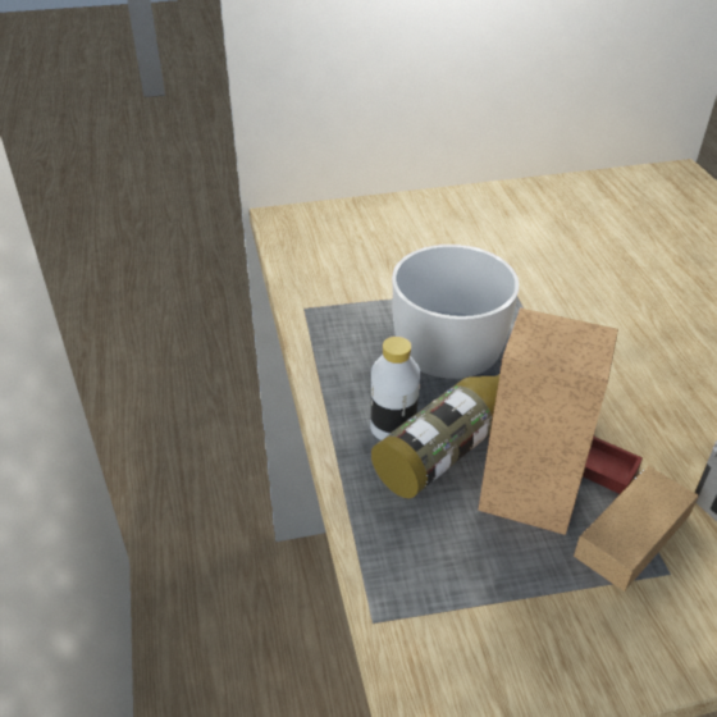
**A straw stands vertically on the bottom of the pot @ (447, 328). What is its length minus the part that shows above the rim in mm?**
about 100 mm

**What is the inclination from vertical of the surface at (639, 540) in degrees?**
about 90 deg

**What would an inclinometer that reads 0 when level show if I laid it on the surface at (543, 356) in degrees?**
about 0 deg

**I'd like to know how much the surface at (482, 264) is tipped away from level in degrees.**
about 89 deg

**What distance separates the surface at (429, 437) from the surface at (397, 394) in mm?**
about 63 mm

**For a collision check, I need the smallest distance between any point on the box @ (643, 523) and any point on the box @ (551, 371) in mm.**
about 21 mm

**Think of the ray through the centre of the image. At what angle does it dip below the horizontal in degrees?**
about 41 deg

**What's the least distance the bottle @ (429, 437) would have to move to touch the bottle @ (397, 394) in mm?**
about 7 mm

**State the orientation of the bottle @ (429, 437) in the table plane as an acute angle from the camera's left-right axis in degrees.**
about 45 deg

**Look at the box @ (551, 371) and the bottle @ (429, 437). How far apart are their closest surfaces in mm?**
about 15 mm

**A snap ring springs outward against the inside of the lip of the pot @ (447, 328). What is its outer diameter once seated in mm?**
about 147 mm

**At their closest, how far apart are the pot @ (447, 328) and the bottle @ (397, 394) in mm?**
about 65 mm

